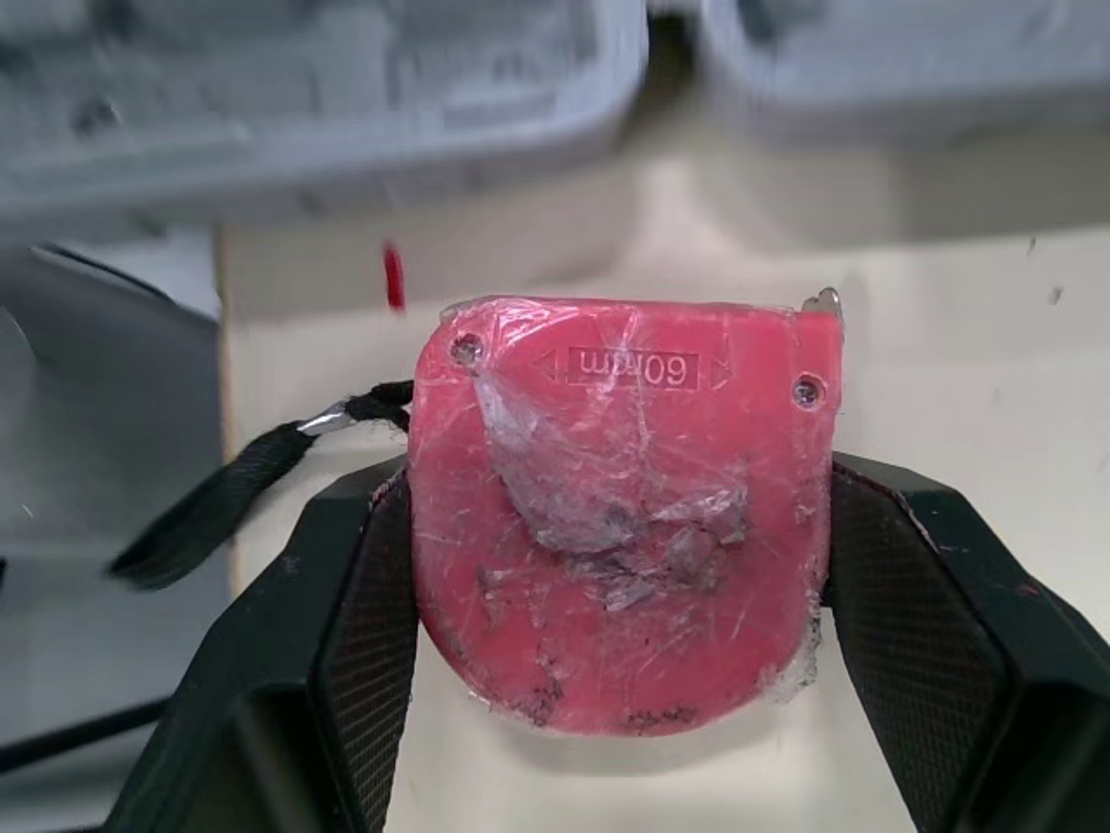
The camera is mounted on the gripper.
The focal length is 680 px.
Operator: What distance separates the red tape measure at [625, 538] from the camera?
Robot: 8.5 cm.
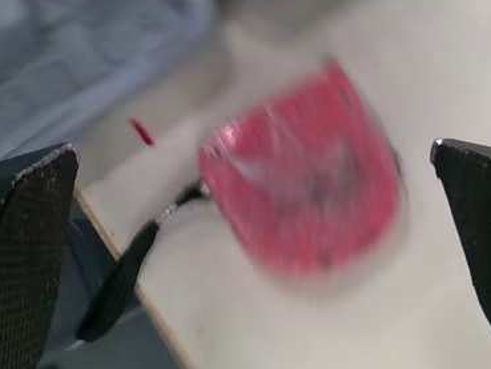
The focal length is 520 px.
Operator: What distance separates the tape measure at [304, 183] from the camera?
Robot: 16.3 cm.
